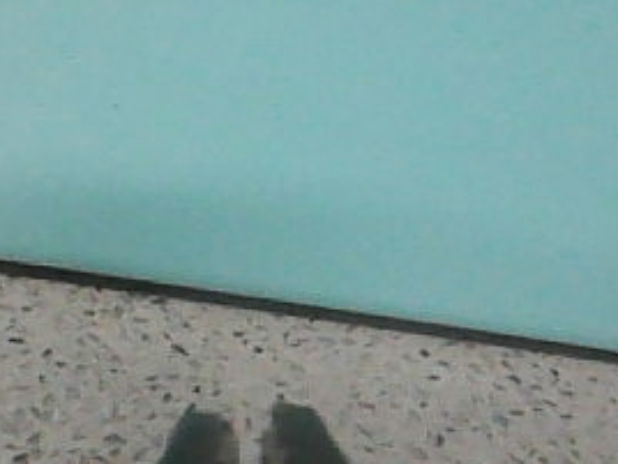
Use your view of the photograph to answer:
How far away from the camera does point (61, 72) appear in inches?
6.53

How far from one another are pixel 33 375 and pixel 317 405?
4.7 centimetres

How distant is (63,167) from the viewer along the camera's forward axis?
0.586 feet

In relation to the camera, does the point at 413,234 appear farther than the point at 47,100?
Yes

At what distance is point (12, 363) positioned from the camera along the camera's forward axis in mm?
181

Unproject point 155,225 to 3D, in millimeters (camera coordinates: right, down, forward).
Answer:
(-26, -1, 188)

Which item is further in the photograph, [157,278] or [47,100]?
[157,278]

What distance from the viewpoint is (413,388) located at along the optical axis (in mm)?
201

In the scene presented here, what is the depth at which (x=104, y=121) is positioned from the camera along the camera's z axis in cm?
17.2

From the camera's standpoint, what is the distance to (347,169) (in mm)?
181

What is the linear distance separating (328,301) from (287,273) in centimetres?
1.1

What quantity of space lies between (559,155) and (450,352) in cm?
4.8

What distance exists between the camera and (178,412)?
182mm

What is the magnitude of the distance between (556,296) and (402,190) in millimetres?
39

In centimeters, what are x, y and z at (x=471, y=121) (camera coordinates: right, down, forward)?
(2.5, -1.7, 17.6)

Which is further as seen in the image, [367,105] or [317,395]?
[317,395]

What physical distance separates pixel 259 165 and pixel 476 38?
0.039 m

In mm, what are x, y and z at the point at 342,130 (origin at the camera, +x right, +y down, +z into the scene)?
(5, -16, 176)

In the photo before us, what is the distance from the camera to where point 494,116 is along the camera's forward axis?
0.574ft

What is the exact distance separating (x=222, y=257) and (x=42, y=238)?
0.100 ft

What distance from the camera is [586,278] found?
0.660ft
